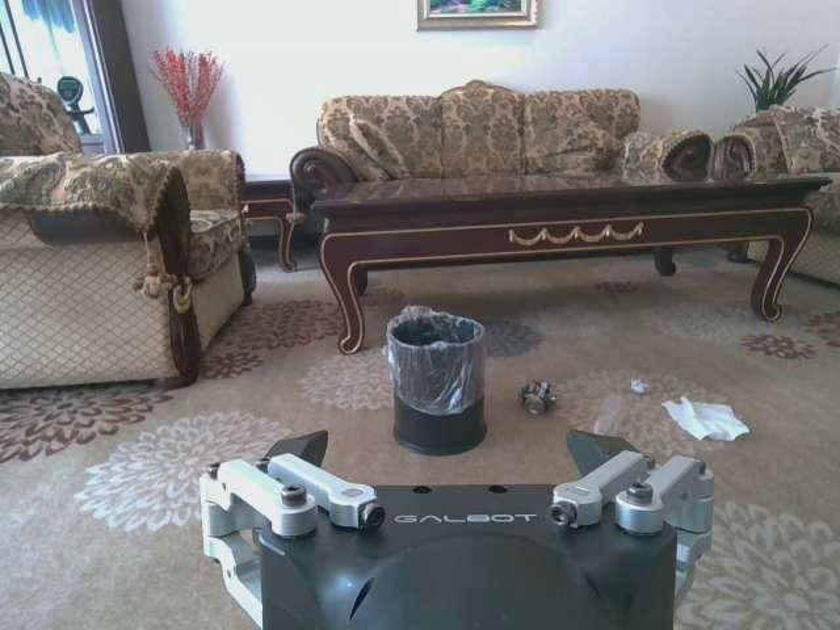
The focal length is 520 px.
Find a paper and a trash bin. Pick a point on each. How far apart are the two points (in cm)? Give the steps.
Paper: at (704, 420), depth ≈ 123.3 cm
Trash bin: at (436, 348), depth ≈ 108.5 cm
Offset across the image ≈ 67.0 cm
Depth offset = 123.3 - 108.5 = 14.8 cm
Distance = √(offset across the image² + depth offset²) = √(67.0² + 14.8²) = 68.6 cm
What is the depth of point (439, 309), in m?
2.15
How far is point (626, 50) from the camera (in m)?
3.46
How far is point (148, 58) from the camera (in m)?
3.21
